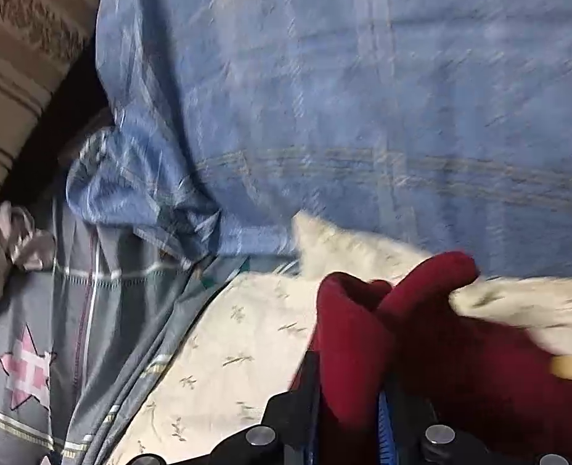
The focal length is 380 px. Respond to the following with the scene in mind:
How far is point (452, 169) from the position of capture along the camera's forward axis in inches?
8.72

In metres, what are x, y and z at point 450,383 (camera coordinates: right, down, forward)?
(0.071, 0.066, 0.145)

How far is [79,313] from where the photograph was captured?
0.39 m

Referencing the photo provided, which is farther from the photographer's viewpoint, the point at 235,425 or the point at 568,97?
the point at 235,425

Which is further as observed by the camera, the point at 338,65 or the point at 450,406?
the point at 338,65

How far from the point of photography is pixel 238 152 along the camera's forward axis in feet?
1.15

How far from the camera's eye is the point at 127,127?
0.47m

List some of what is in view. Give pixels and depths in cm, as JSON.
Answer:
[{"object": "blue plaid duvet", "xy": [460, 88], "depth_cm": 19.8}, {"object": "pink star", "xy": [29, 366], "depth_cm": 34.3}]

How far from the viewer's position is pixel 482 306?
9.11 inches

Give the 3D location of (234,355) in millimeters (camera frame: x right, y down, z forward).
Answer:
(-44, 99, 297)

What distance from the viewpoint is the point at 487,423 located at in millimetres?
130

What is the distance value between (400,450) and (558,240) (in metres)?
0.19

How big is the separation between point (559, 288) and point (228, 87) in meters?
0.32

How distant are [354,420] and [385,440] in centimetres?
1.2

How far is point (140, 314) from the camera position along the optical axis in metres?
0.40

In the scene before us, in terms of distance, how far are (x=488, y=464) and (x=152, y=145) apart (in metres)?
0.46

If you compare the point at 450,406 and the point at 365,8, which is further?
the point at 365,8

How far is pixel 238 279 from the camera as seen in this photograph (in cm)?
39.1
